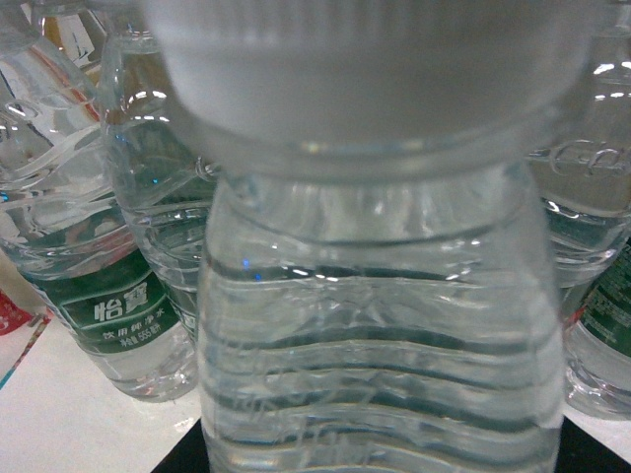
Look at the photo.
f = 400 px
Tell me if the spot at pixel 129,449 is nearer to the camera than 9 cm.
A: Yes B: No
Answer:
B: No
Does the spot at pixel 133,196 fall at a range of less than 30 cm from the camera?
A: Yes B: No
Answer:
A: Yes
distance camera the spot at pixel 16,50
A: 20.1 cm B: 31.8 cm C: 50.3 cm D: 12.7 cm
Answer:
D: 12.7 cm
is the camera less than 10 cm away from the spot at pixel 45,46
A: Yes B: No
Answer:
B: No
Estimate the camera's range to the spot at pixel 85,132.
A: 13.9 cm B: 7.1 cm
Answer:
A: 13.9 cm
